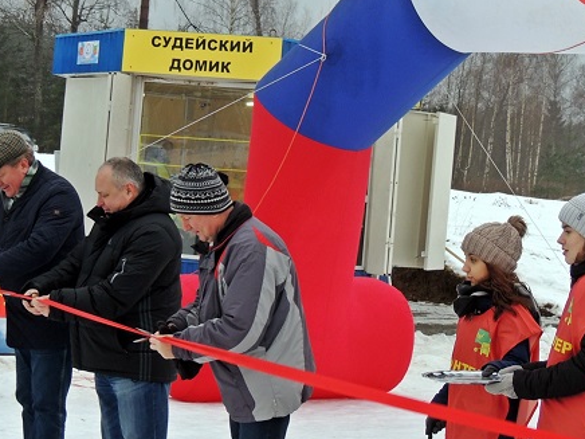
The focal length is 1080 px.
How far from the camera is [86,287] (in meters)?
4.43

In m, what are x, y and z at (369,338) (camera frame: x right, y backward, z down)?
(0.56, -7.79, 0.86)

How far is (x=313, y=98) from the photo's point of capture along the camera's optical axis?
6771 mm

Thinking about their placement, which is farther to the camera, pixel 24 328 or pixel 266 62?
pixel 266 62

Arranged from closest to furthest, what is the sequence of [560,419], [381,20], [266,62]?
[560,419] < [381,20] < [266,62]

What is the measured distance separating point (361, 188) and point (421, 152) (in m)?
3.51

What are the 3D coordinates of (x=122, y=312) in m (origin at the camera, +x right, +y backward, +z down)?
(-0.69, -4.41, 0.38)

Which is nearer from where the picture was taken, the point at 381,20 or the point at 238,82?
the point at 381,20

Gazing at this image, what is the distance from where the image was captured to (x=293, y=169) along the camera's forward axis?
6.97 metres

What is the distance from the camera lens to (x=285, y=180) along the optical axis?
23.0 ft

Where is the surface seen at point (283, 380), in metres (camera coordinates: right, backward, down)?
(-0.03, -3.76, 0.56)

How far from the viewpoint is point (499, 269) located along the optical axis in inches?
156

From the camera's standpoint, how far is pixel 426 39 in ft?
20.0

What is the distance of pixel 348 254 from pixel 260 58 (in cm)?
274

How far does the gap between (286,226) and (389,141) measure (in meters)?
2.77

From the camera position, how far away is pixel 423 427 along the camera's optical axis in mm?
7539

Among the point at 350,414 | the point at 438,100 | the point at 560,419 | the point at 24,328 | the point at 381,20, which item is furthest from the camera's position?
the point at 438,100

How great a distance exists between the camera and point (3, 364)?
26.9 feet

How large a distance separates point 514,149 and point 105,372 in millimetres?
35788

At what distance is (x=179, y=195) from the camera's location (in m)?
3.85

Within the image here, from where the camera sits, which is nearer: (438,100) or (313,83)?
(313,83)

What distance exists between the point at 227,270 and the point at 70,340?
1271mm

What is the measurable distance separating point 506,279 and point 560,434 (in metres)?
0.79
